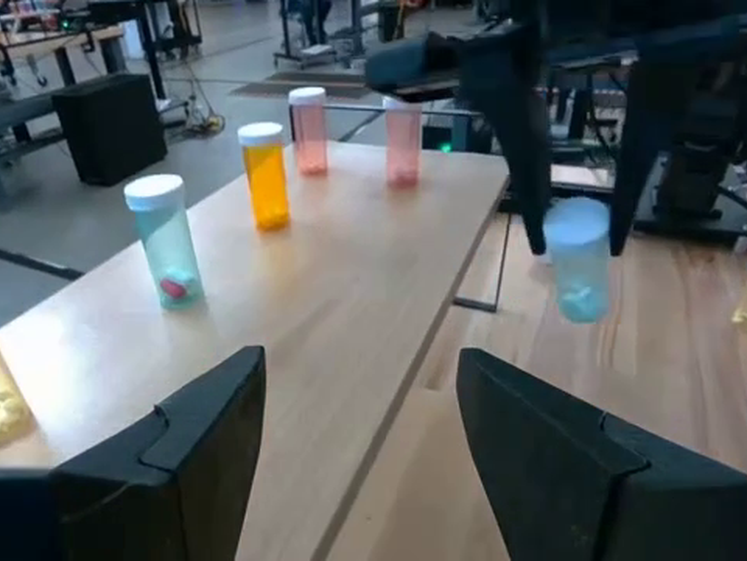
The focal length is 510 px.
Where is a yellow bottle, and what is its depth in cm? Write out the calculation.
Position in the image: (262, 141)
Opposite edges: (259, 123), (268, 230)
Apparent size = √((268 - 259)² + (230 - 123)²) = 107 px
Physical size ≈ 6.5 cm
Depth = focal length · physical size / apparent size = 510 · 6.5 / 107 = 31.0 cm
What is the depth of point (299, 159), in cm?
39.8
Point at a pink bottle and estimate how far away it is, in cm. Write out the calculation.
Position in the image: (307, 98)
Opposite edges: (306, 87), (310, 173)
Apparent size = √((310 - 306)² + (173 - 87)²) = 86 px
Physical size ≈ 6.3 cm
Depth = focal length · physical size / apparent size = 510 · 6.3 / 86 = 37.4 cm
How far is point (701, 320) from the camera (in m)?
0.435
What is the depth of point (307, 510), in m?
0.152
